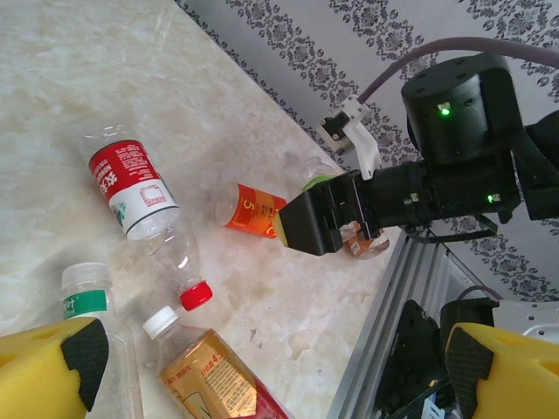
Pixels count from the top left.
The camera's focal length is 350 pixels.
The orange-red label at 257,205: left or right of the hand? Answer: left
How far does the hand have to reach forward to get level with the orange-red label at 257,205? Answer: 31.5 centimetres
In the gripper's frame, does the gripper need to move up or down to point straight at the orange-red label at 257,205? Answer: down
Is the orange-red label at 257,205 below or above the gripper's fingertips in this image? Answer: above
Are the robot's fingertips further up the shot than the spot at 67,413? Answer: yes
